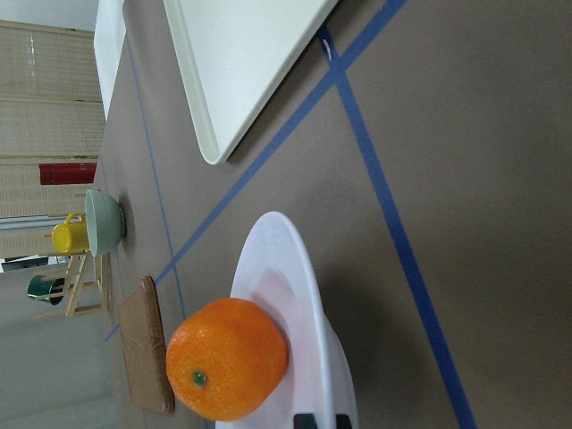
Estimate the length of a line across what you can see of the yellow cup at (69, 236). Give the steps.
Real size ≈ 8.2 cm
Opposite edges: (67, 217), (71, 252)
Size in pixels = √((71 − 67)² + (252 − 217)²) = 35 px
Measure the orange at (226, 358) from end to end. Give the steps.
Real size ≈ 6.0 cm
Opposite edges: (183, 402), (268, 316)
Size in pixels = √((268 − 183)² + (402 − 316)²) = 121 px
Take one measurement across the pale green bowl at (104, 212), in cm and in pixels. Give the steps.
Real size ≈ 11.7 cm
Opposite edges: (102, 191), (109, 251)
Size in pixels = √((109 − 102)² + (251 − 191)²) = 60 px
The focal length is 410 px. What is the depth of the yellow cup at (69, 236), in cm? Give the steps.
Distance from the camera = focal length × real size ÷ size in pixels = 410 × 8.2 ÷ 35 = 96.1 cm
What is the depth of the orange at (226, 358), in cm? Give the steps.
Distance from the camera = focal length × real size ÷ size in pixels = 410 × 6.0 ÷ 121 = 20.3 cm
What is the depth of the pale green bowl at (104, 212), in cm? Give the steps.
Distance from the camera = focal length × real size ÷ size in pixels = 410 × 11.7 ÷ 60 = 80.0 cm
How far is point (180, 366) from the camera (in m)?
0.206
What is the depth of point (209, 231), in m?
0.448
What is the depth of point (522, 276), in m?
0.166
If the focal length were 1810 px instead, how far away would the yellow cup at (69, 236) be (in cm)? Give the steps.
Distance from the camera = focal length × real size ÷ size in pixels = 1810 × 8.2 ÷ 35 = 424.1 cm
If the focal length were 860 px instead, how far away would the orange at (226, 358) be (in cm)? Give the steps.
Distance from the camera = focal length × real size ÷ size in pixels = 860 × 6.0 ÷ 121 = 42.6 cm
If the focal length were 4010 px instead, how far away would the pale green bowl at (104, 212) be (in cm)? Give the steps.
Distance from the camera = focal length × real size ÷ size in pixels = 4010 × 11.7 ÷ 60 = 782.0 cm
